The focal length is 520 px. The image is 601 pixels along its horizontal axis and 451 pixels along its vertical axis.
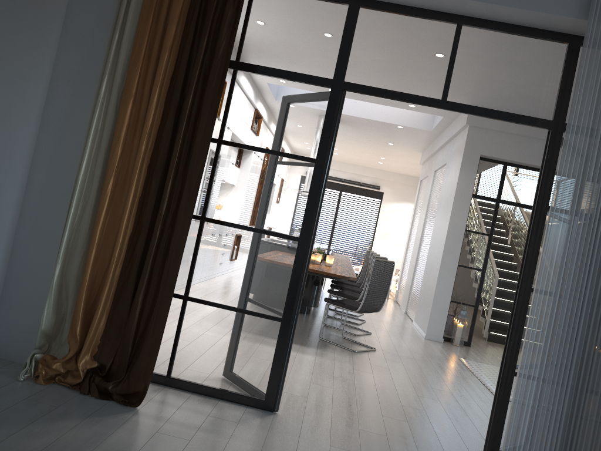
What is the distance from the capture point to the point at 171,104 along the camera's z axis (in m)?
3.09

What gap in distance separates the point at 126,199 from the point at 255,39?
1328 millimetres

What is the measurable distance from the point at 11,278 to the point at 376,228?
1318cm

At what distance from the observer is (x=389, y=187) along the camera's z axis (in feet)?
51.7

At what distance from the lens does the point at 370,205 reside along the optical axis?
1615 cm

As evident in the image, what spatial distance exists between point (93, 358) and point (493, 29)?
3.14 m

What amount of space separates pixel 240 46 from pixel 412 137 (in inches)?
290

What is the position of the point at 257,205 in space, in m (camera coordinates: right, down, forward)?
(-0.28, -0.04, 3.35)

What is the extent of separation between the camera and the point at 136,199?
3103mm

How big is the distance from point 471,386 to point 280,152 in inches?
128

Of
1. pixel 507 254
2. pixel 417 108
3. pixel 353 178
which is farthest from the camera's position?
pixel 353 178

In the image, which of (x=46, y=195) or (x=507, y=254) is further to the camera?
(x=507, y=254)

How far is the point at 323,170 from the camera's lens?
3318 mm

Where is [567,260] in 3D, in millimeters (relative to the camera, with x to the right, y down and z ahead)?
(1512, 275, 2943)

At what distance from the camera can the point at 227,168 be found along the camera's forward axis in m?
3.38

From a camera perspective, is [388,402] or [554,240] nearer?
[554,240]

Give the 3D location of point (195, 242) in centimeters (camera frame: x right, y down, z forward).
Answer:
(-68, 20, 337)

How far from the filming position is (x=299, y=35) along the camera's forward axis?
3377 millimetres

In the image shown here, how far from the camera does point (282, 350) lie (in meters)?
3.29

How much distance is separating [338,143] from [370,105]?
330 centimetres

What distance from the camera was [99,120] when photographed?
316cm

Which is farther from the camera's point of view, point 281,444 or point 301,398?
point 301,398

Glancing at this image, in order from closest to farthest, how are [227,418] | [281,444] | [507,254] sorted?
[281,444]
[227,418]
[507,254]
